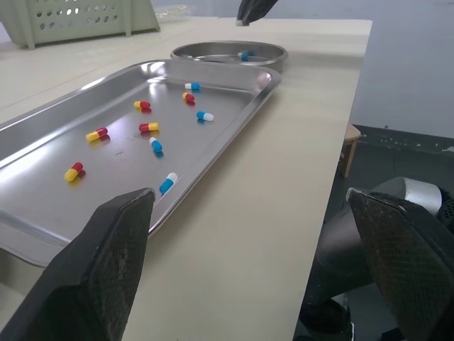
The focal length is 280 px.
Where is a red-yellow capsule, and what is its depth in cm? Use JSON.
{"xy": [101, 131], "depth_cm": 27.1}
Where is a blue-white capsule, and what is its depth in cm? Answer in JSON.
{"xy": [202, 115], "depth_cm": 28.8}
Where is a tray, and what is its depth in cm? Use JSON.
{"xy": [213, 49], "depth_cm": 46.9}
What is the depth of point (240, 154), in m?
0.232
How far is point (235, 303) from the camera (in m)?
0.134
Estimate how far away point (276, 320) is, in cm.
12.7
